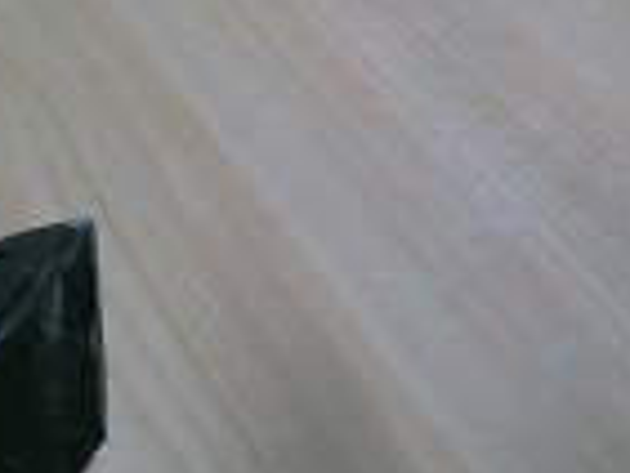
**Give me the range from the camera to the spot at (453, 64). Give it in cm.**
17 cm

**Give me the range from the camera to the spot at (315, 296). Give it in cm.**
15 cm

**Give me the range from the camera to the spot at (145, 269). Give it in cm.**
16 cm

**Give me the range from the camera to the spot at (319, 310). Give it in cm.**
15 cm

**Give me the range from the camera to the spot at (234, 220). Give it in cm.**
16 cm

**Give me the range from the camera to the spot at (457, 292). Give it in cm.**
15 cm

